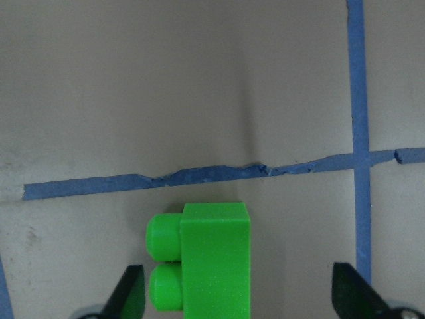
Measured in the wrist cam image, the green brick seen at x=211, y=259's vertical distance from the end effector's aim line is 0.3 cm up.
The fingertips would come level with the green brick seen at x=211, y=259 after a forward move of 0.7 cm.
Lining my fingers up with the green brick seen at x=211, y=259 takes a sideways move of 1.3 cm to the left.
